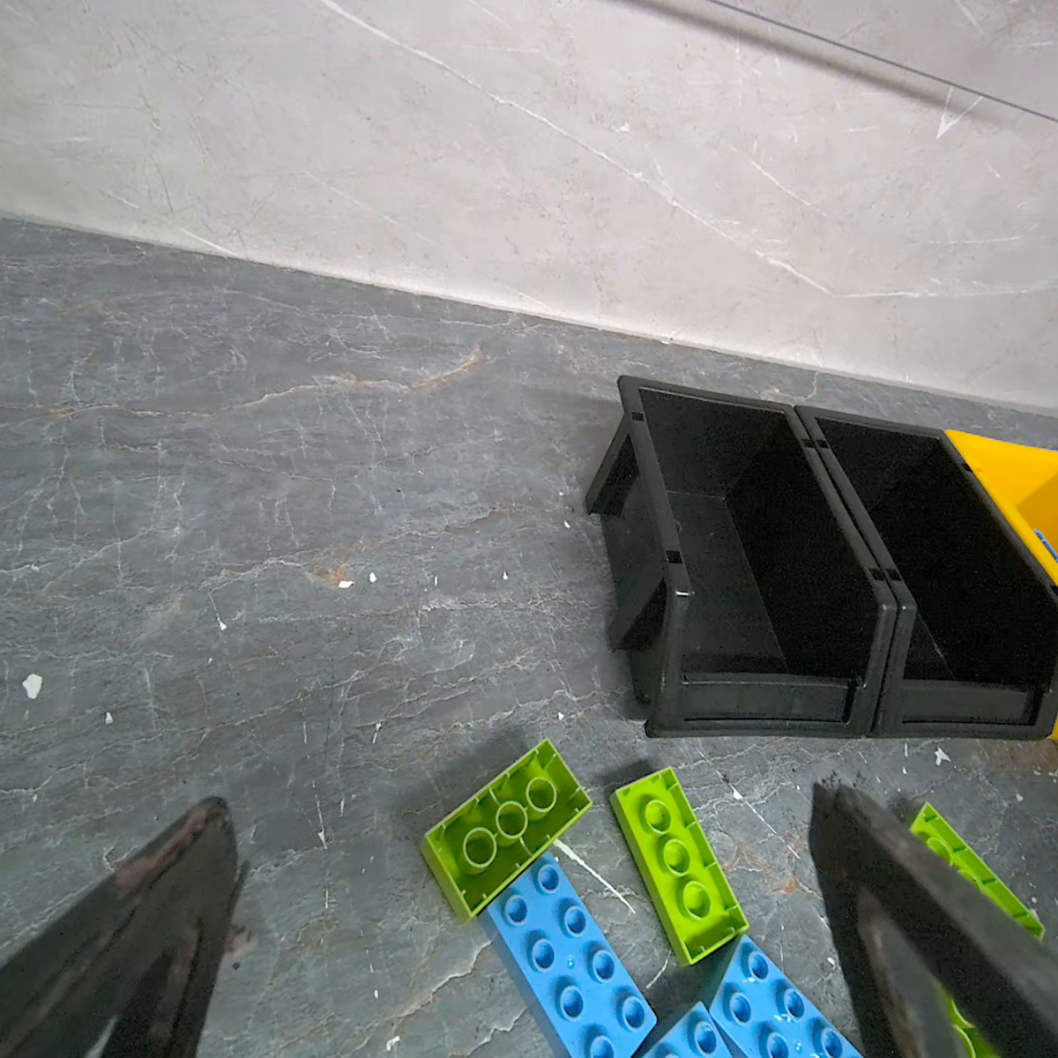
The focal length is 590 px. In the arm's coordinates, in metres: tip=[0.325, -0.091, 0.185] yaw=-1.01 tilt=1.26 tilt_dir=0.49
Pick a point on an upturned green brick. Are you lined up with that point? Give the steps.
Upturned green brick: at (508, 825)
Going straight down, the gripper lands at: (417, 1009)
Error right in the image ≈ 0.028 m
Error up in the image ≈ 0.054 m
Image right, in the arm's axes = (cos(yaw), sin(yaw)) = (cos(-1.01), sin(-1.01)) = (0.532, -0.847)
Image up, in the arm's axes = (-sin(yaw), cos(yaw)) = (0.847, 0.532)
Move = error right × image right + error up × image up = 0.028 × (0.532, -0.847) + 0.054 × (0.847, 0.532) = (0.061, 0.005) m
New position = tip + move = (0.325, -0.091) + (0.061, 0.005) = (0.386, -0.086) m
Length of the move = √(0.061² + 0.005²) = 0.061 m
Lined up (within 0.02 m)? 0.061 ≥ 0.02, so no
